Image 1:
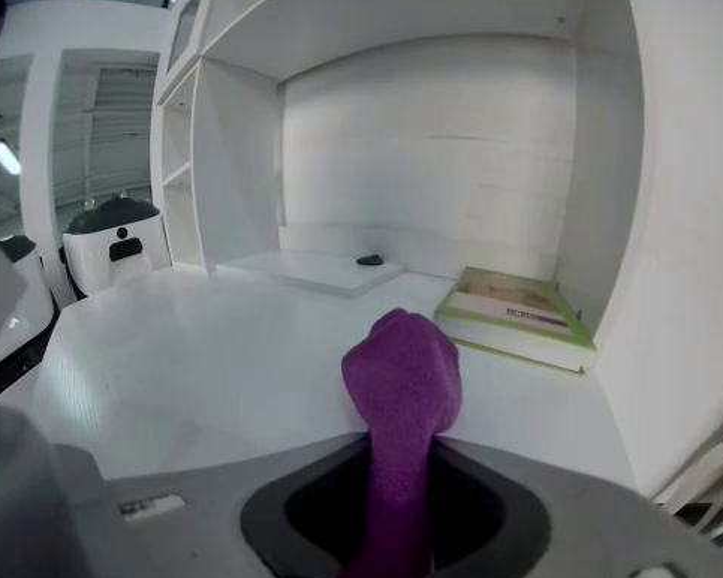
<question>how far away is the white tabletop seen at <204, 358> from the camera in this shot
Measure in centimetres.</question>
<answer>Approx. 19.6 cm</answer>
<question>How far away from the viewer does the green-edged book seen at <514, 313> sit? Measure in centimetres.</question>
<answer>Approx. 20.0 cm</answer>
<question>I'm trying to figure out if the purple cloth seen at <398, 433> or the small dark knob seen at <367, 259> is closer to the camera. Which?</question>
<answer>The purple cloth</answer>
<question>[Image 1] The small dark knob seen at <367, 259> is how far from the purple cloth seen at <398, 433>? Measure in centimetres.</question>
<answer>Approx. 39.3 cm</answer>
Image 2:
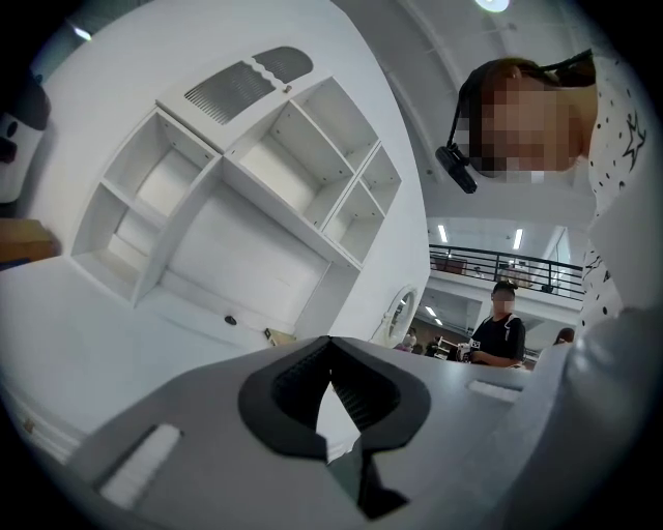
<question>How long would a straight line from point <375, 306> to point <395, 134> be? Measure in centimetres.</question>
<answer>Approx. 158.2 cm</answer>
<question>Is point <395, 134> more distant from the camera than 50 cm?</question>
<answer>Yes</answer>
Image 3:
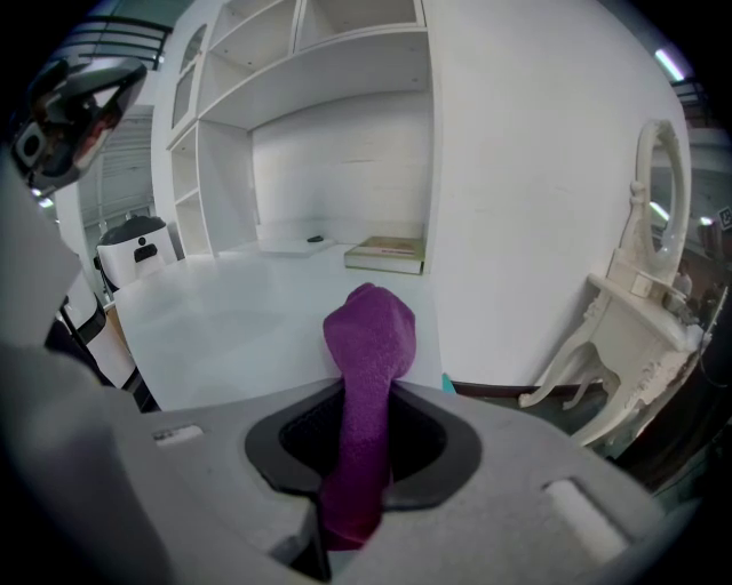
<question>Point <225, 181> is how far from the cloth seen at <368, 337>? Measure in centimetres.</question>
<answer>Approx. 76.2 cm</answer>
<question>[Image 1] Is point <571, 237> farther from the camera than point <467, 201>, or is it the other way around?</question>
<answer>Point <467, 201></answer>
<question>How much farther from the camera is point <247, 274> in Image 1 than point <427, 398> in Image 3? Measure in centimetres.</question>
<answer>36.9 cm</answer>
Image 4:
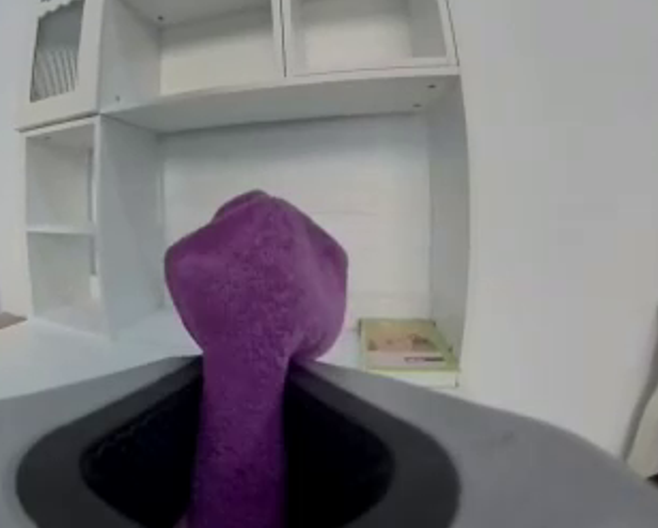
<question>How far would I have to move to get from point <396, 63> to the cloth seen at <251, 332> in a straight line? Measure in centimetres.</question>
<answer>Approx. 51.2 cm</answer>
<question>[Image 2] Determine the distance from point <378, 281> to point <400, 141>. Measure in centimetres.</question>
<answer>Approx. 133.6 cm</answer>
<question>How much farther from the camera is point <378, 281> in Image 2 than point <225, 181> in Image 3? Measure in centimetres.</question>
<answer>78.7 cm</answer>
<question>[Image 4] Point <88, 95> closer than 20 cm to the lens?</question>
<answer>No</answer>
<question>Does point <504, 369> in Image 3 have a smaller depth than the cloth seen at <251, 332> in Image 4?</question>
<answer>No</answer>
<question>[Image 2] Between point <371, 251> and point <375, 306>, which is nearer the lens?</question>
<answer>Point <371, 251></answer>
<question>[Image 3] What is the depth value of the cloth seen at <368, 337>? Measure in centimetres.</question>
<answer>Approx. 10.0 cm</answer>
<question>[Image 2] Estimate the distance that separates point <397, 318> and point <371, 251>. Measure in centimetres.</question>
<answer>Approx. 138.0 cm</answer>
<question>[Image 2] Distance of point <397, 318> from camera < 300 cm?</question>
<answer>Yes</answer>
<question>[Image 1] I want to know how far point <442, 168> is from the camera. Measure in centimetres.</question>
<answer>Approx. 39.8 cm</answer>
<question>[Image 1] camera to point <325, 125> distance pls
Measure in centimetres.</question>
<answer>Approx. 50.5 cm</answer>
